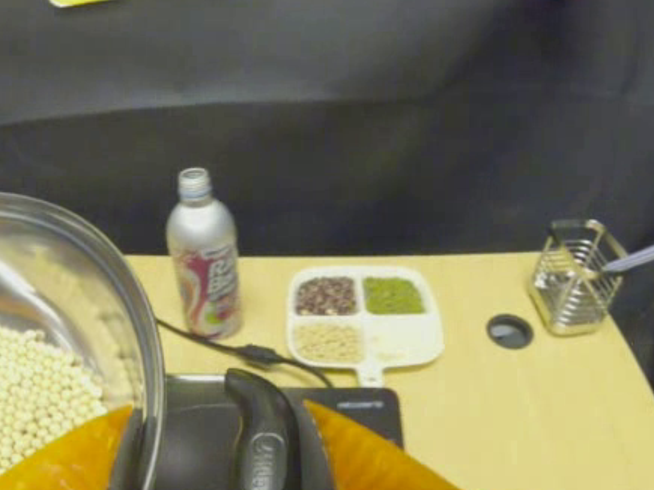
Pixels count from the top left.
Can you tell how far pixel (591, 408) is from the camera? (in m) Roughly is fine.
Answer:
0.39 meters
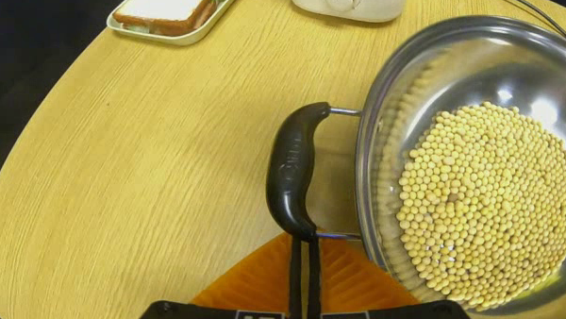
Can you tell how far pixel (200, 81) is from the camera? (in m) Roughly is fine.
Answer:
0.25 meters
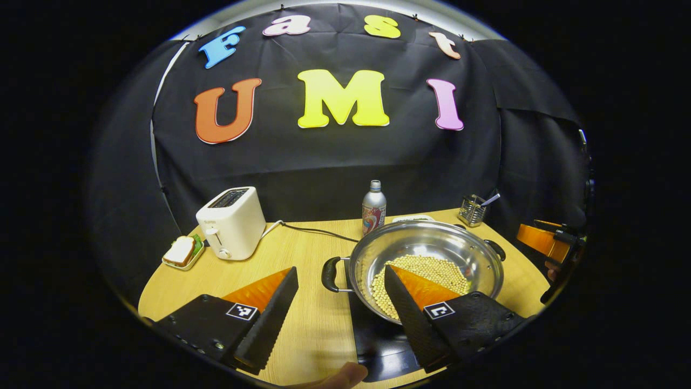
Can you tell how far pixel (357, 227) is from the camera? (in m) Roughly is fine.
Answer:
0.53 meters
